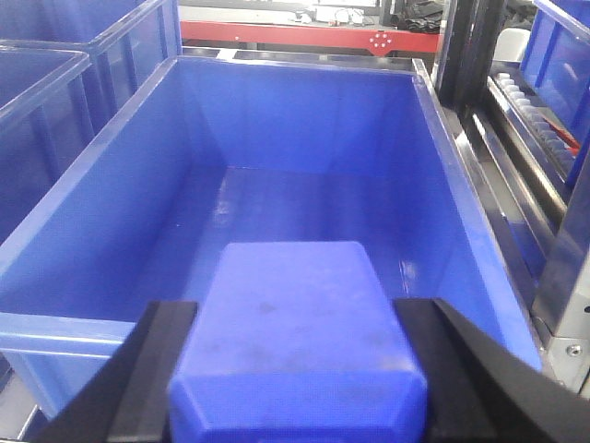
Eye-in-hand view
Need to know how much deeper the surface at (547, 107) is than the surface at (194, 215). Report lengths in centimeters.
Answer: 33.8cm farther.
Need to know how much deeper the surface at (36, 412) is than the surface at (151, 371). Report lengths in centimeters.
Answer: 29.8cm farther.
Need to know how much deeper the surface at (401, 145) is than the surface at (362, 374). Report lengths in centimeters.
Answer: 55.7cm farther.
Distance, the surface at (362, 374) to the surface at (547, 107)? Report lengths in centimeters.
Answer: Just about 104.9cm.
